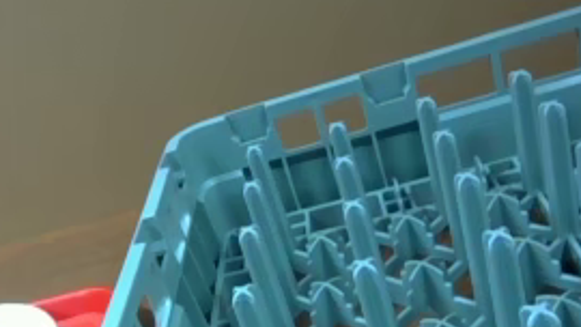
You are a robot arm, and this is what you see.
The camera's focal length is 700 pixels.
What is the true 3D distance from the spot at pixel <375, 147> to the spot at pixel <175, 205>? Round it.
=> 15 centimetres
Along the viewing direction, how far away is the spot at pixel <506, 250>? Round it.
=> 29 centimetres
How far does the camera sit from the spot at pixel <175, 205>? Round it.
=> 43 centimetres
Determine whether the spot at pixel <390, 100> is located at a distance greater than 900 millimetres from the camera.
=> Nope
